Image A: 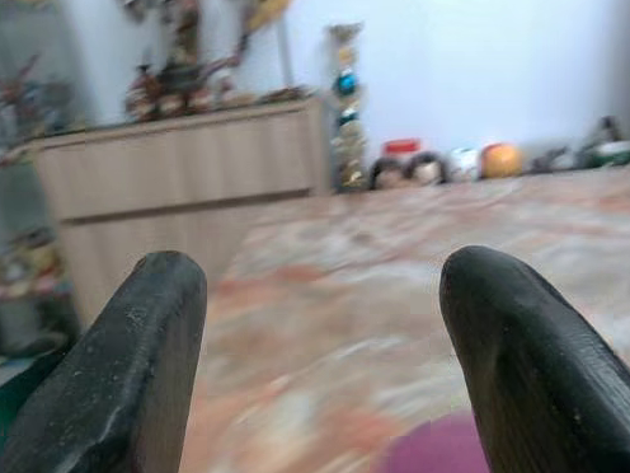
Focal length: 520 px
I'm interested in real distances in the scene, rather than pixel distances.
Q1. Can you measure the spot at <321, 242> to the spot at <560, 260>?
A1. 28.7 cm

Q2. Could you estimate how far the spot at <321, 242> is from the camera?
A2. 68.6 cm

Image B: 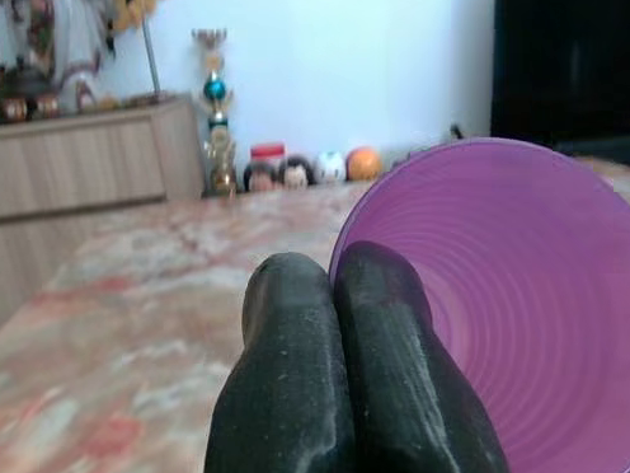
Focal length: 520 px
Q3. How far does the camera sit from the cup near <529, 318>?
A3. 13.9 cm

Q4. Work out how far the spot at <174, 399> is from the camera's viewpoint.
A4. 35.5 cm

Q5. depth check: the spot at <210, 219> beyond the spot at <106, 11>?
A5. no

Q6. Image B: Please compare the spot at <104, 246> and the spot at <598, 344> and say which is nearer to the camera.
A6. the spot at <598, 344>

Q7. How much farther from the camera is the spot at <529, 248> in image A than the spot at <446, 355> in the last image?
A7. 49.7 cm

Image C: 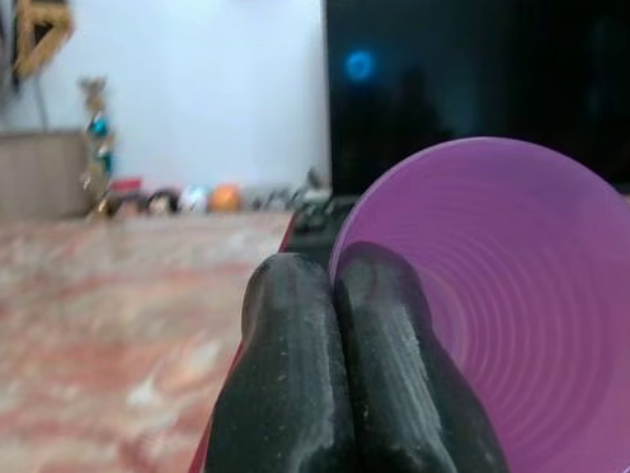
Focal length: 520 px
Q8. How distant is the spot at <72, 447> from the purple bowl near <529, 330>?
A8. 33.4 cm

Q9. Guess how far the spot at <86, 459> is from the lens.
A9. 33.7 cm

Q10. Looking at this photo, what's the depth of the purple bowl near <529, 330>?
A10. 13.8 cm

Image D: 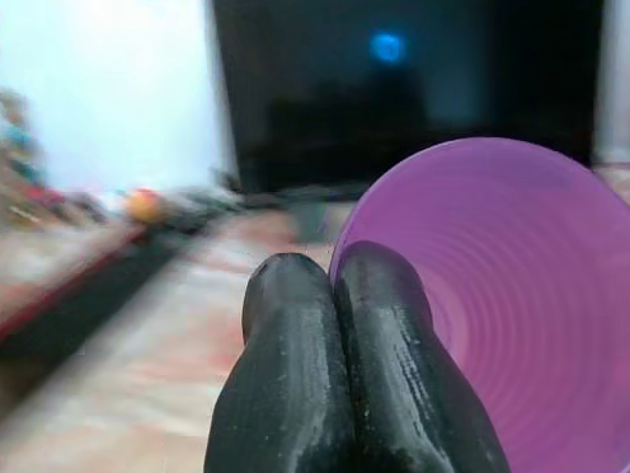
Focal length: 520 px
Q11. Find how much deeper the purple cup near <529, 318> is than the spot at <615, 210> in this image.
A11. 2.3 cm

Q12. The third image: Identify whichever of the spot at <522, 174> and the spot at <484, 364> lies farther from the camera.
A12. the spot at <484, 364>

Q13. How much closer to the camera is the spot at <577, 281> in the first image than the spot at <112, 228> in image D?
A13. 60.2 cm

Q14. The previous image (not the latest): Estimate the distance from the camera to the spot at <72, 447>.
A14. 35.0 cm

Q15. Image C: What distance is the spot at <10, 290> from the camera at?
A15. 68.4 cm

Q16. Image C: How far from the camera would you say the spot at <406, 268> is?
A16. 9.4 cm

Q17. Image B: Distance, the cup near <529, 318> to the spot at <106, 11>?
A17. 148.4 cm

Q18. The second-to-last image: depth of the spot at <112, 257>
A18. 81.6 cm

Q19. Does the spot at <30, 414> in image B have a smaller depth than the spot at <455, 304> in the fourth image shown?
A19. no

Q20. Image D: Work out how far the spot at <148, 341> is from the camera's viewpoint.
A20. 50.8 cm

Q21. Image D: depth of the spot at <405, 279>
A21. 8.8 cm

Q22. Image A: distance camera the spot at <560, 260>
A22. 52.4 cm

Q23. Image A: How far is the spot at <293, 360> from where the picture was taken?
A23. 40.1 cm

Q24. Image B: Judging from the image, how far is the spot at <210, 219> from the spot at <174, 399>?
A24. 48.5 cm

